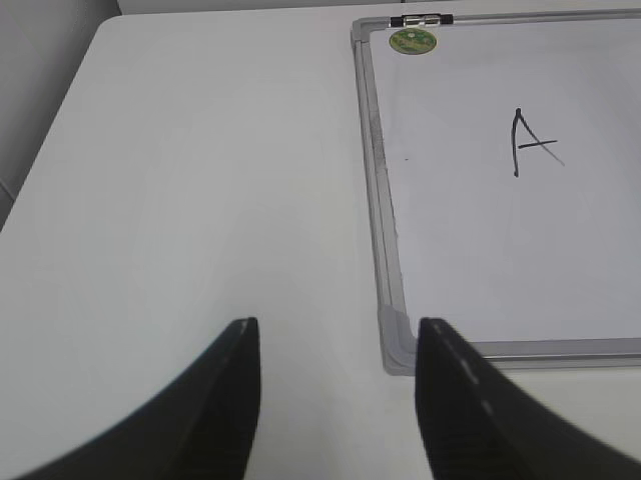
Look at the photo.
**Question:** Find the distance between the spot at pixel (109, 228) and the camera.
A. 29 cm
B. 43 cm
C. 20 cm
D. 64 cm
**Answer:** B. 43 cm

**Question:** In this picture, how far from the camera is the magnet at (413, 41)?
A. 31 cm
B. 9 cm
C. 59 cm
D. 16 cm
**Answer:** C. 59 cm

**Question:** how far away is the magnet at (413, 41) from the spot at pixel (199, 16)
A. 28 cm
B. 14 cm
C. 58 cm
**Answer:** A. 28 cm

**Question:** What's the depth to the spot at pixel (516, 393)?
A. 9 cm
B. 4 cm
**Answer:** A. 9 cm

